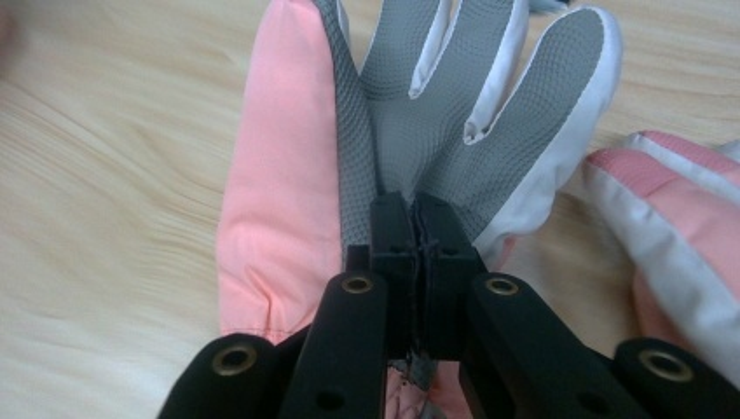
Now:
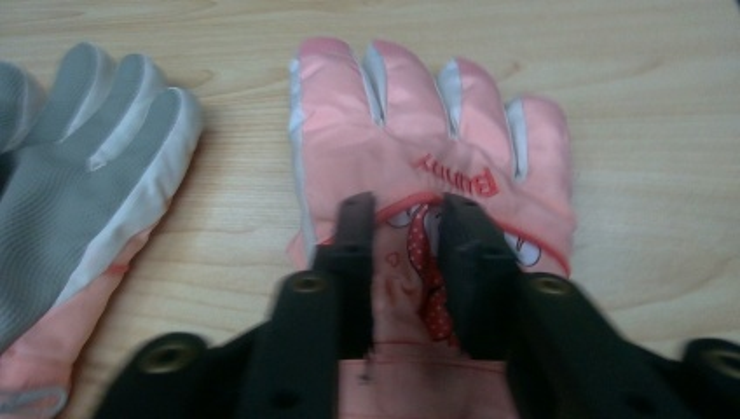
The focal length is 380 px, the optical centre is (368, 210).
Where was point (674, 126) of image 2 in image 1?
out of view
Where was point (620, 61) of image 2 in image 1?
out of view
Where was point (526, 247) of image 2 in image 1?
out of view
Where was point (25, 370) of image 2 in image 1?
out of view
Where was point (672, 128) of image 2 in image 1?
out of view
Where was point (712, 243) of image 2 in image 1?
out of view
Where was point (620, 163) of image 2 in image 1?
out of view
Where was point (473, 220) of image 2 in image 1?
on the gripper
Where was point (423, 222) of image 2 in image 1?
out of view
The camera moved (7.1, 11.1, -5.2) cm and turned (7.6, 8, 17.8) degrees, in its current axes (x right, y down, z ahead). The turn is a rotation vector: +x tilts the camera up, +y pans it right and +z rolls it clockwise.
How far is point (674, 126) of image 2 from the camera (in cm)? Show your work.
Match in image 1: out of view, so can't triangulate
Depth by eye ≈ 16.5 cm
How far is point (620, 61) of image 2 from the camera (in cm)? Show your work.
Match in image 1: out of view, so can't triangulate
Depth by eye ≈ 18.4 cm
